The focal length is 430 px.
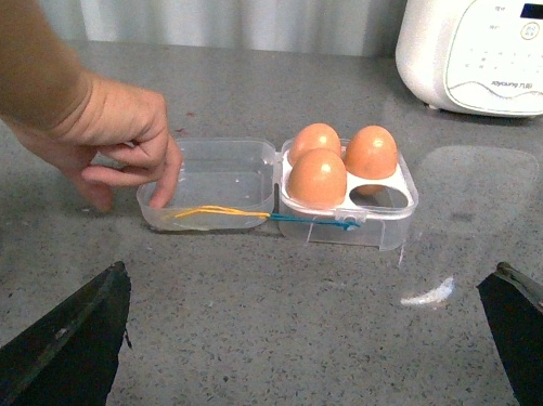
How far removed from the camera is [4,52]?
17.1 cm

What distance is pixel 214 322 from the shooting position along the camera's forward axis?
25.9 centimetres

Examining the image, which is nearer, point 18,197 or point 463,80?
point 18,197

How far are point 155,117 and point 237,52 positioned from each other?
504 millimetres

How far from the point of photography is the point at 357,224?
0.978ft

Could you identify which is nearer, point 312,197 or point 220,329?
point 220,329

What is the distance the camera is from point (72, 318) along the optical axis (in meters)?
0.079

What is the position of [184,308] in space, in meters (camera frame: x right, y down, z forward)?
(-0.053, 0.064, 0.266)

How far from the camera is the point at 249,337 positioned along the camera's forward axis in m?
0.252

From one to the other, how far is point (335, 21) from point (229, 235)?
0.529m

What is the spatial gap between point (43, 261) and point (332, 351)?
0.653 ft

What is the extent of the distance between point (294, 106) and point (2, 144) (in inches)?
12.69

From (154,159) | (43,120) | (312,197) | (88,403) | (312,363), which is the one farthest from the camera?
(312,197)

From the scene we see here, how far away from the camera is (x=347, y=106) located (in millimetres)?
543

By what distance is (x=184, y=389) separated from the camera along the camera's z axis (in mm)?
223

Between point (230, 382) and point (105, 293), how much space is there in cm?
16.1

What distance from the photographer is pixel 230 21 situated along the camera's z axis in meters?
0.721

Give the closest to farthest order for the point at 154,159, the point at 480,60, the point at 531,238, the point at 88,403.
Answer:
the point at 88,403, the point at 154,159, the point at 531,238, the point at 480,60

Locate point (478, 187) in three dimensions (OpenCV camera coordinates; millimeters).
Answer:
(192, -14, 401)

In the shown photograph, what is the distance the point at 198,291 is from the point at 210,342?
0.040 metres

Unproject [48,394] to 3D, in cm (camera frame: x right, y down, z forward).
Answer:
(-3.6, 3.1, 7.0)

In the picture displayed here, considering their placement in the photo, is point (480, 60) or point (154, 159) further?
point (480, 60)

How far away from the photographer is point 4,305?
26.0cm
